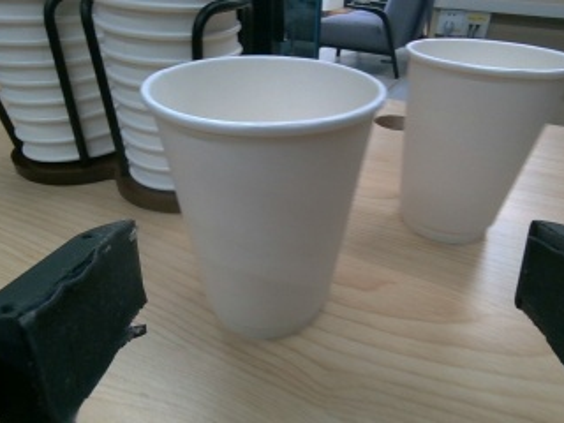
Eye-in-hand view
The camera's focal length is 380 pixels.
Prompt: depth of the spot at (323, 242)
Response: 15.0 cm

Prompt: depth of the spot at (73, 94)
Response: 27.0 cm

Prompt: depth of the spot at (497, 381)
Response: 15.9 cm

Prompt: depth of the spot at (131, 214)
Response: 26.3 cm

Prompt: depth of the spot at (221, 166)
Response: 11.9 cm

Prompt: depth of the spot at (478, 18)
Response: 130.6 cm

